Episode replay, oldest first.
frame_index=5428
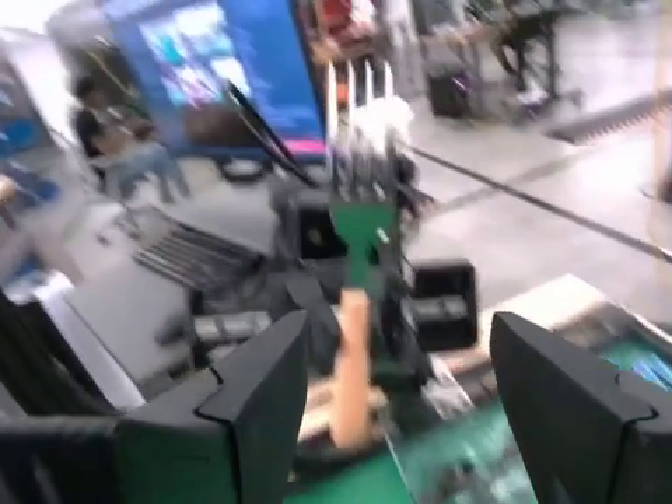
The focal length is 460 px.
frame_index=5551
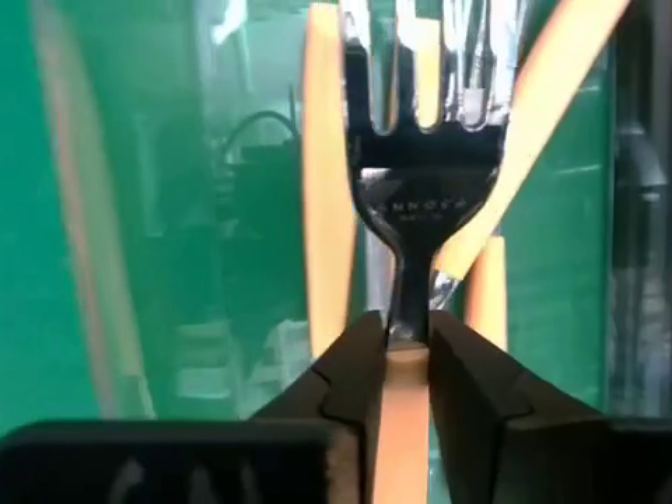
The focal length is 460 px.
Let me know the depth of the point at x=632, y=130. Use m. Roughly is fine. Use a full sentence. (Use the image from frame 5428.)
The point at x=632, y=130 has a depth from the camera of 3.7 m.
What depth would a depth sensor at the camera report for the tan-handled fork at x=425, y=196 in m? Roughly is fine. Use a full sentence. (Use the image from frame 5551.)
The depth of the tan-handled fork at x=425, y=196 is 0.1 m.
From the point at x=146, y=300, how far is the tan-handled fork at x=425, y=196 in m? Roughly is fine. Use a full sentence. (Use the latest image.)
distance from the point at x=146, y=300 to the tan-handled fork at x=425, y=196 is roughly 0.1 m
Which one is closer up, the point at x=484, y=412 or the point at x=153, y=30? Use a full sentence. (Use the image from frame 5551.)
Between the point at x=484, y=412 and the point at x=153, y=30, the one more in the foreground is the point at x=484, y=412.
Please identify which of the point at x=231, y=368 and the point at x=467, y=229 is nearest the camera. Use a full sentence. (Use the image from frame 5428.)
Comparing the point at x=231, y=368 with the point at x=467, y=229, the nearer to the camera is the point at x=231, y=368.
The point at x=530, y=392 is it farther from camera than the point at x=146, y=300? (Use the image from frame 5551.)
nope
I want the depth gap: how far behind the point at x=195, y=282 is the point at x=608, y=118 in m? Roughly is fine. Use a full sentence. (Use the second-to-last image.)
The distance from the camera to the point at x=608, y=118 minus the distance to the point at x=195, y=282 comes out to 3.0 m.
